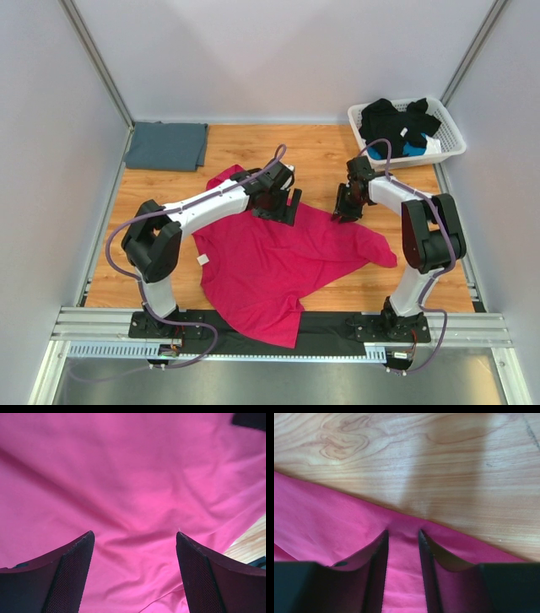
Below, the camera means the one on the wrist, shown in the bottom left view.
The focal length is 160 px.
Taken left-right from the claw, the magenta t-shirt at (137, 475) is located 0.3 centimetres right.
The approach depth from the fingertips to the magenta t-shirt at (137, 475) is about 9.0 centimetres.
